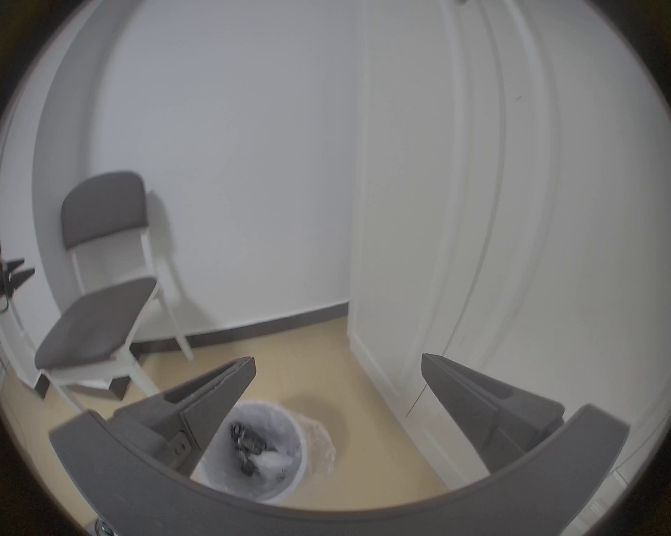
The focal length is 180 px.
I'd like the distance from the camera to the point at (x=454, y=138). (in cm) 20.3 cm
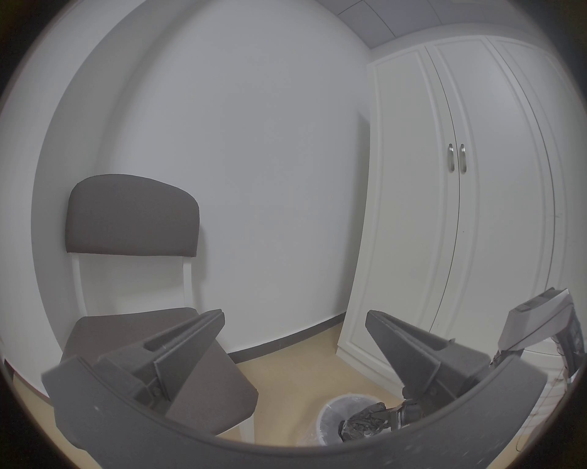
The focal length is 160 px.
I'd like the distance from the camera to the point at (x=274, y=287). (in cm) 72.2 cm
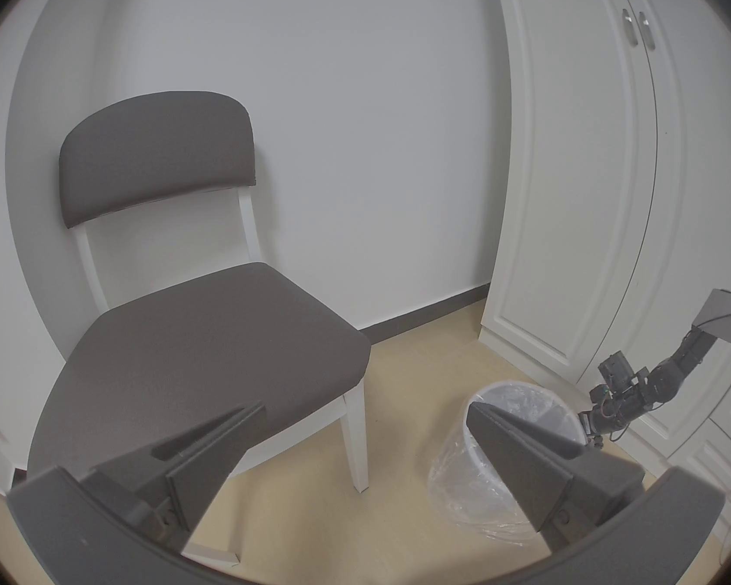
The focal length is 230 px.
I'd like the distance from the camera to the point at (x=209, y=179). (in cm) 32.9 cm
